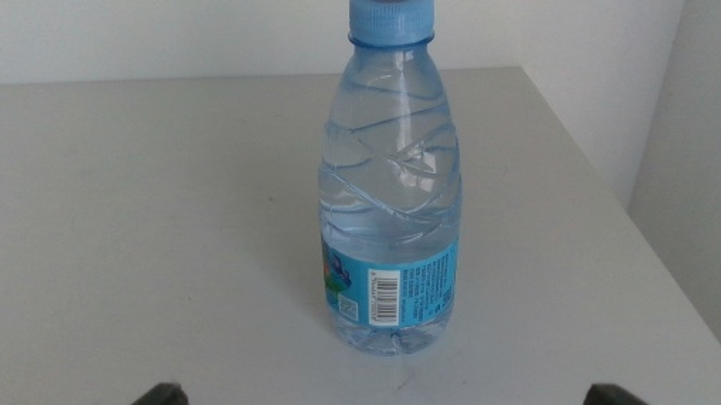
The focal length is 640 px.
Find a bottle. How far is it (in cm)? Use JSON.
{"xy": [389, 171], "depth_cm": 25.9}
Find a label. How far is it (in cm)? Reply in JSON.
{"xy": [383, 296], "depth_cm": 28.8}
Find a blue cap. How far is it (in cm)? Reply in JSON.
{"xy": [373, 30], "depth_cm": 23.4}
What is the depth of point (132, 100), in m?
0.572
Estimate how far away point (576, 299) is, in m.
0.360
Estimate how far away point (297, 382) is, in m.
0.309
